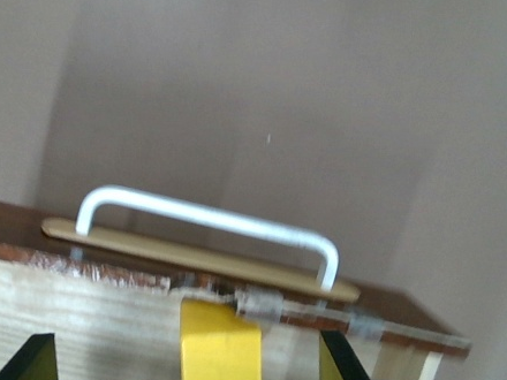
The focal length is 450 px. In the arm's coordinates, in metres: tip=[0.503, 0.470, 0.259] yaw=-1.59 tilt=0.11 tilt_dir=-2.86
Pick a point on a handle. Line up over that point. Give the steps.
Handle: pixel (211, 217)
Where the gripper would land: (194, 180)
Gap right in the picture ≈ 0.012 m
Gap up in the picture ≈ 0.011 m (measured parallel to the ground, though from here the point appears below the landing spot)
Picture right, in the arm's axes = (cos(yaw), sin(yaw)) = (cos(-1.59), sin(-1.59)) = (-0.019, -1.000)
Picture up, in the arm's axes = (-sin(yaw), cos(yaw)) = (1.000, -0.019)
Move = gap right * picture right + gap up * picture up = 0.012 * (-0.019, -1.000) + 0.011 * (1.000, -0.019) = (0.011, -0.012) m
Goal = tip + move = (0.503, 0.470) + (0.011, -0.012) = (0.514, 0.458) m
Length of the move = sqrt(0.011^2 + (-0.012)^2) = 0.016 m
Already lined up (within 0.02 m)? 0.016 < 0.02, so yes
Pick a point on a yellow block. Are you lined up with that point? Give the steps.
Yellow block: pixel (219, 343)
Where the gripper would land: (194, 180)
Gap right in the picture ≈ 0.015 m
Gap up in the picture ≈ -0.057 m
Picture right, in the arm's axes = (cos(yaw), sin(yaw)) = (cos(-1.59), sin(-1.59)) = (-0.019, -1.000)
Picture up, in the arm's axes = (-sin(yaw), cos(yaw)) = (1.000, -0.019)
Move = gap right * picture right + gap up * picture up = 0.015 * (-0.019, -1.000) + (-0.057) * (1.000, -0.019) = (-0.057, -0.014) m
Goal = tip + move = (0.503, 0.470) + (-0.057, -0.014) = (0.446, 0.456) m
Length of the move = sqrt((-0.057)^2 + (-0.014)^2) = 0.059 m
Lined up (within 0.02 m)? 0.059 >= 0.02, so no
